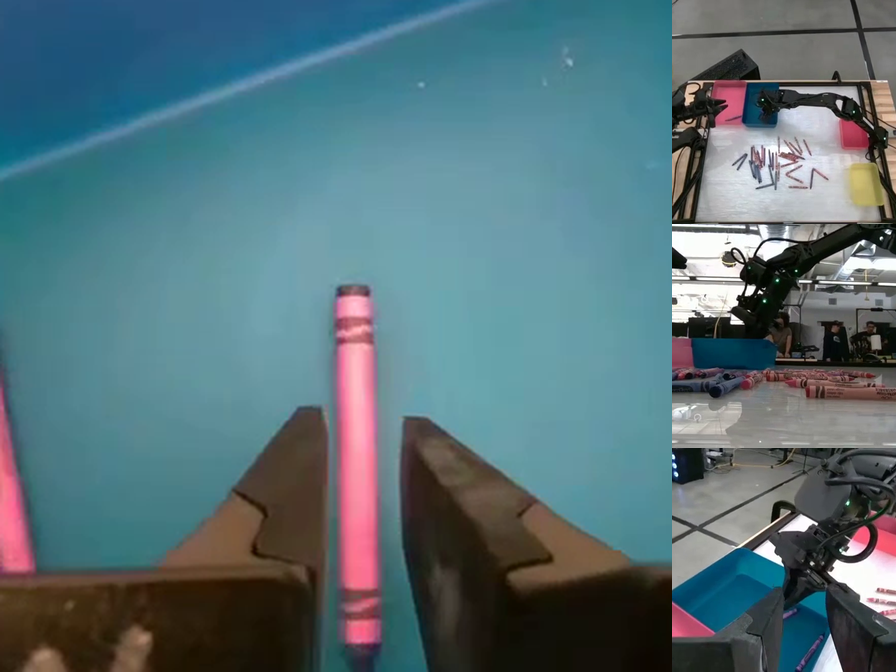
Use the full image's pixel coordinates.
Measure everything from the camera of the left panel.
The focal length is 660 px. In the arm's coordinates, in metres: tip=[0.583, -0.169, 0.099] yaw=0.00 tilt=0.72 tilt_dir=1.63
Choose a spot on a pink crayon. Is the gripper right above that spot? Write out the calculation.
Pink crayon: at (354, 403)
Going straight down, the gripper lands at: (359, 484)
Offset right in the picture ≈ -0.001 m
Offset up in the picture ≈ 0.019 m
Picture right, in the arm's axes = (cos(yaw), sin(yaw)) = (cos(0.00), sin(0.00)) = (1.000, 0.000)
Picture up, in the arm's axes = (-sin(yaw), cos(yaw)) = (0.000, 1.000)
Move = offset right × picture right + offset up × picture up = -0.001 × (1.000, 0.000) + 0.019 × (0.000, 1.000) = (-0.001, 0.019) m
New position = tip + move = (0.583, -0.169) + (-0.001, 0.019) = (0.582, -0.150) m
Length of the move = √((-0.001)² + 0.019²) = 0.019 m
Lined up (within 0.02 m)? 0.019 < 0.02, so yes
